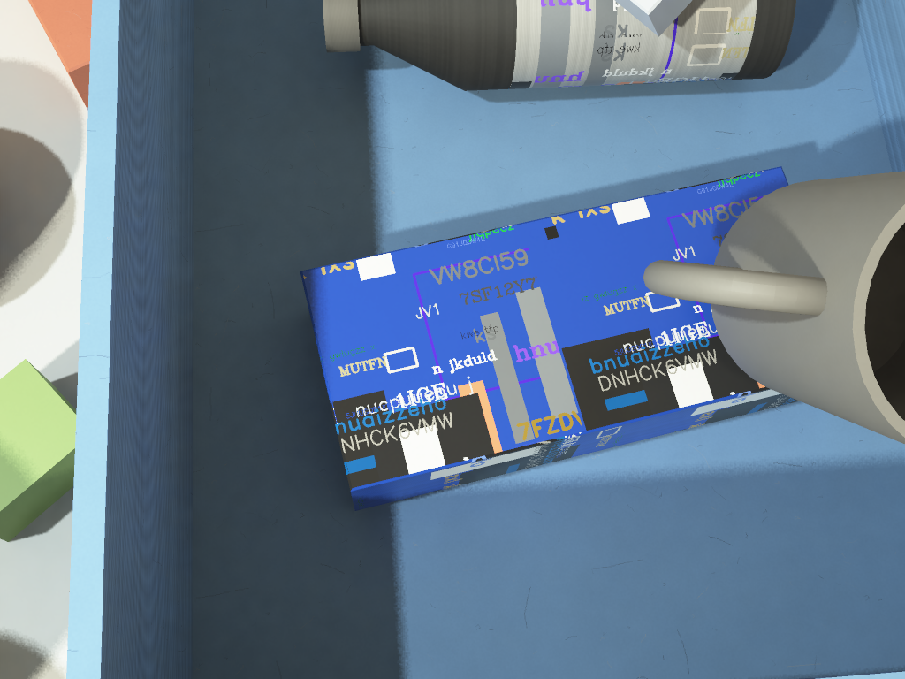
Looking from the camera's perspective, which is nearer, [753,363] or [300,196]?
[753,363]

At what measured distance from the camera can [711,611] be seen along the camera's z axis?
0.378 meters

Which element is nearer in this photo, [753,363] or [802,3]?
[753,363]

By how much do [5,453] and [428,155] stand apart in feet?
0.638

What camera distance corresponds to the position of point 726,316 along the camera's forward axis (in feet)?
1.138

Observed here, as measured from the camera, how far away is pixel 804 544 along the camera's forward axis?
1.271ft

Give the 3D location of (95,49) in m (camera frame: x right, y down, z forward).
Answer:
(-0.102, -0.083, 0.307)

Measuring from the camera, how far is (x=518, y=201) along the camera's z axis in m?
0.427

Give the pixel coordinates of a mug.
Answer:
(829, 298)

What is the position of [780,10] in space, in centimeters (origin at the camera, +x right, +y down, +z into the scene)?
(12.2, -12.3, 39.8)

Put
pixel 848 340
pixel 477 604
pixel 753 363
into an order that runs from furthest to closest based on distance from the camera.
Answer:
pixel 477 604 → pixel 753 363 → pixel 848 340

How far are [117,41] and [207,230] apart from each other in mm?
117

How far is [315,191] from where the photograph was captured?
0.425 m

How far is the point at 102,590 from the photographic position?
10.16 inches

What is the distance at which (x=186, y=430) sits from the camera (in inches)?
14.94

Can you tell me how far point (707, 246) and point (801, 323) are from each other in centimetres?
10.1

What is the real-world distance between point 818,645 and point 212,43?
33.2 centimetres

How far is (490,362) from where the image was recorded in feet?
1.194
